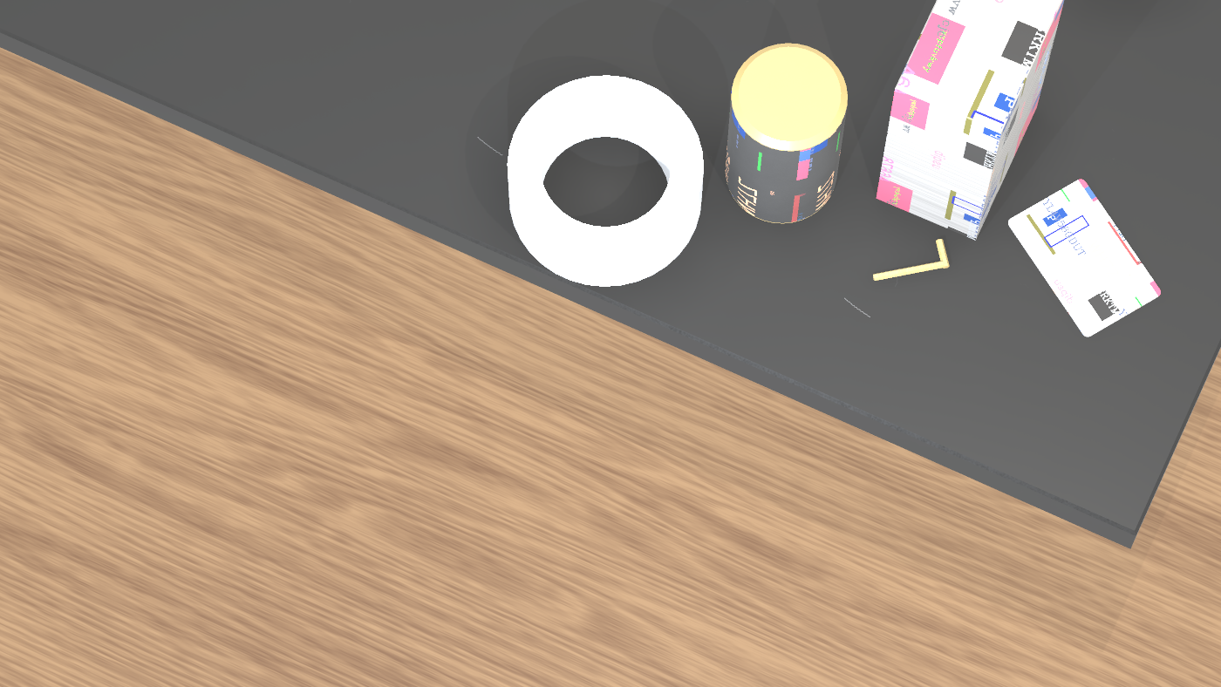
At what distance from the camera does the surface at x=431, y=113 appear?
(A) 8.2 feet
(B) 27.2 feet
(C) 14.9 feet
(A) 8.2 feet
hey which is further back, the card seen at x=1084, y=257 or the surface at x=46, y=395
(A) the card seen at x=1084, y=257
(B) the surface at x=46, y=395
(B) the surface at x=46, y=395
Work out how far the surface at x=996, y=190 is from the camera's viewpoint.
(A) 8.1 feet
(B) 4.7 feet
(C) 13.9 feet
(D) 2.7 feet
(A) 8.1 feet
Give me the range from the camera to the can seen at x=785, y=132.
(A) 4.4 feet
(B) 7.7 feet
(B) 7.7 feet
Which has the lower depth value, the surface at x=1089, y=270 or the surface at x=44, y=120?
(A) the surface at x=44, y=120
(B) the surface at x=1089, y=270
(B) the surface at x=1089, y=270
